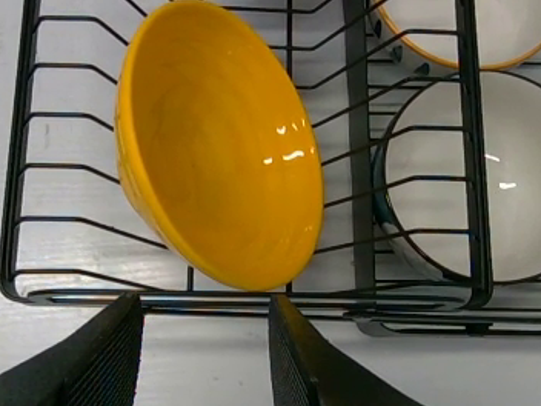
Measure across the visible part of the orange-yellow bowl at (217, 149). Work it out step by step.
Actual span ≈ 12.1 cm
Edge pixels: (207, 3), (228, 285)
Apparent span = sqrt((228 - 207)^2 + (285 - 3)^2) = 283 px
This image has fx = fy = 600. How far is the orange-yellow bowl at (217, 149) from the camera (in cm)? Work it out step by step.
Depth = focal length * actual span / apparent span = 600 * 12.1 / 283 = 25.7 cm
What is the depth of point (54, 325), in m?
0.373
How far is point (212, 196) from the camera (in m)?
0.266
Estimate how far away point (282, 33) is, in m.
0.409
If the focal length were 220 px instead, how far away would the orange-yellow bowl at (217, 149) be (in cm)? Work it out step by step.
Depth = focal length * actual span / apparent span = 220 * 12.1 / 283 = 9.4 cm
